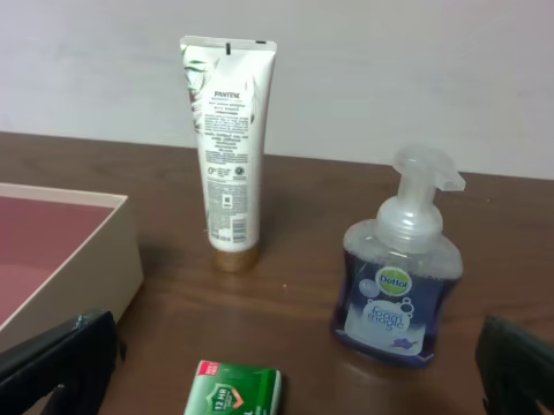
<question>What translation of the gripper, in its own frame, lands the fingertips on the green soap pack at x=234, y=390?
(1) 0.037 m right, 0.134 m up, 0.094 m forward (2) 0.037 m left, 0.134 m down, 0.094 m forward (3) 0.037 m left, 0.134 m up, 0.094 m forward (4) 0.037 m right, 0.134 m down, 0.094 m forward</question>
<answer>2</answer>
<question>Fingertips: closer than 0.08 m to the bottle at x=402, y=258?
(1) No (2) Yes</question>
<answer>1</answer>
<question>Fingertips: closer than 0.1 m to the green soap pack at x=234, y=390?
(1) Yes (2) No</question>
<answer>2</answer>
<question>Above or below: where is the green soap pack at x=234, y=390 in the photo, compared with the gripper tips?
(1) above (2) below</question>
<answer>2</answer>
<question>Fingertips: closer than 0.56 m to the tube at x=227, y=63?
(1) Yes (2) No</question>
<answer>1</answer>
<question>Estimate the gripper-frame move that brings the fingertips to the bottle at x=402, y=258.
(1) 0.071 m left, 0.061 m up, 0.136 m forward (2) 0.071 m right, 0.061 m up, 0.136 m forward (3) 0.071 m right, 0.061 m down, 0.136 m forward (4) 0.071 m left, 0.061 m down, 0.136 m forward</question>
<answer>3</answer>
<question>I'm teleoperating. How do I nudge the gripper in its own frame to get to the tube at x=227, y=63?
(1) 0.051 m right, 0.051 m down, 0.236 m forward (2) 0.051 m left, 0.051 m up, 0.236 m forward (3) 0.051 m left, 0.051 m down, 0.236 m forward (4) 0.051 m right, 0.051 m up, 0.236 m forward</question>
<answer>2</answer>
